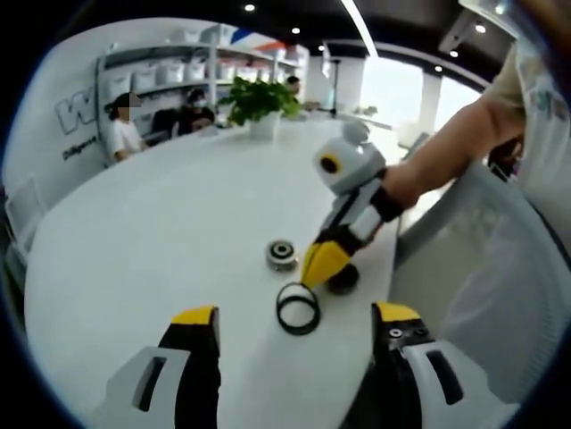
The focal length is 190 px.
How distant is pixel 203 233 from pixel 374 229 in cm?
24.9

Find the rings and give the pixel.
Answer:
(296, 308)

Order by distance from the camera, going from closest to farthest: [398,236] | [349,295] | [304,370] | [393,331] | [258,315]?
[393,331]
[304,370]
[258,315]
[349,295]
[398,236]

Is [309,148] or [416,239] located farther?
[309,148]

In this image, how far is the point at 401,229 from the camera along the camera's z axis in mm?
315

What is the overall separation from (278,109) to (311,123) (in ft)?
2.091

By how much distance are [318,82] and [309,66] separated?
0.571m

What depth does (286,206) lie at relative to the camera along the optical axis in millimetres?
356

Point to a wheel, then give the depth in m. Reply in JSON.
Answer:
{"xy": [283, 255], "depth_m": 0.232}

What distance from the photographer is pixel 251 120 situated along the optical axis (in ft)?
2.432

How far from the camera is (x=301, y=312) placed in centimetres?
19.1

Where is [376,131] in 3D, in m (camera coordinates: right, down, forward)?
(0.713, -0.730, 1.348)

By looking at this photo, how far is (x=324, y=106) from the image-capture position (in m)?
1.914

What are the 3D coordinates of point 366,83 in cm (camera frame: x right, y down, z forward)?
(188.7, -342.1, 361.0)

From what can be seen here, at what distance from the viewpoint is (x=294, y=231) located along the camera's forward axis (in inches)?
11.79

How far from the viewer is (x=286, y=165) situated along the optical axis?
532 millimetres

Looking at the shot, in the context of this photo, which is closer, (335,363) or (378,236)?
(335,363)

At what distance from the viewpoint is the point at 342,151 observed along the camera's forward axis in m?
0.198

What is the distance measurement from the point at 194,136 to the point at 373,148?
1.072 m
